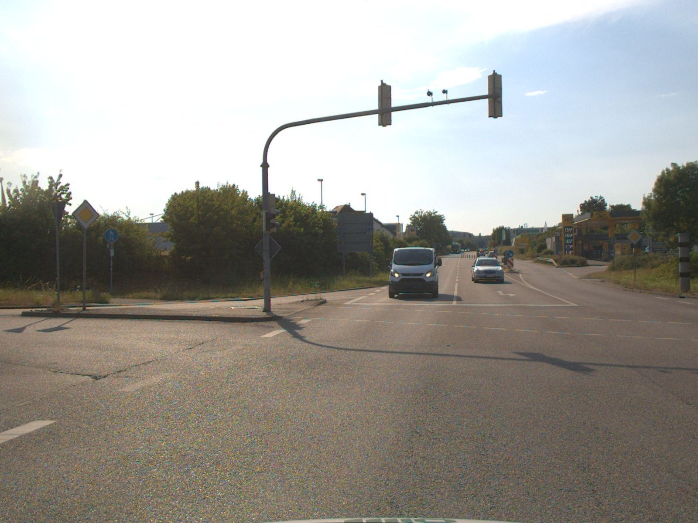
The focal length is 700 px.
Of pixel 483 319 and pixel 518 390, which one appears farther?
pixel 483 319

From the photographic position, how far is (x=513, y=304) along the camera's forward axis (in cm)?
2324

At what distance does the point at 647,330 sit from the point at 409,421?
33.4 feet

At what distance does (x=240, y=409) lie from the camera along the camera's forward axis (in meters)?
7.33

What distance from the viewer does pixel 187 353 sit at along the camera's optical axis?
11.8 meters

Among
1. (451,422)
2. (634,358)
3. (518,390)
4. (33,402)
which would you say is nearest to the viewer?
(451,422)

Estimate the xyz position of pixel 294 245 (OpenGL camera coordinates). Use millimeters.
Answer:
(-3444, 1003, -44908)

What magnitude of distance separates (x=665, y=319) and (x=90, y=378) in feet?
46.6

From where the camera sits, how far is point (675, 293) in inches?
1128

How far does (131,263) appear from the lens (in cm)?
3650

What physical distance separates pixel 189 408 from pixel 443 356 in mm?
5000

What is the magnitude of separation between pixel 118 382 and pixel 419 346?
17.5 feet

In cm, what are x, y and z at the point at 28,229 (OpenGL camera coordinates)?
(-1581, 152, -3505)

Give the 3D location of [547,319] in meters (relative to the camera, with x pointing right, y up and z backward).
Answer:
(5.11, -1.42, -18.02)

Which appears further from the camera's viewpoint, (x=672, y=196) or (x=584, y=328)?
(x=672, y=196)

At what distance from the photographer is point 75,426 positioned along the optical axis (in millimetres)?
6541

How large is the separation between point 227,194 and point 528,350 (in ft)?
103

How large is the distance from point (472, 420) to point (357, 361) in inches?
160

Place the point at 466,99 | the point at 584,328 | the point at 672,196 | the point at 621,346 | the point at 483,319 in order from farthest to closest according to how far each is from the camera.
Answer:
1. the point at 672,196
2. the point at 466,99
3. the point at 483,319
4. the point at 584,328
5. the point at 621,346

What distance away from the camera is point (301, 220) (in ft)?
148

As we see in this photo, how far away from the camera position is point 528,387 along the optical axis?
27.9 ft

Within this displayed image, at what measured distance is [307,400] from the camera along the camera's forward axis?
776cm
